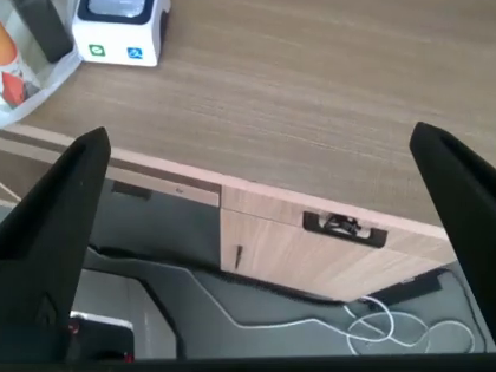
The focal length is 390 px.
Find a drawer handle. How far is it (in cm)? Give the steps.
Position in the image: (340, 228)
Edge pixels: (302, 217), (385, 238)
Span in the image = sqrt((385 - 302)^2 + (238 - 217)^2) = 86 px
Actual span: about 10.9 cm
Depth = focal length * actual span / span in the image = 390 * 10.9 / 86 = 49.4 cm
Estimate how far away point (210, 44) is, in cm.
49.9
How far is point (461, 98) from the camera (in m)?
0.493
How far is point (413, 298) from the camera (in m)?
1.100
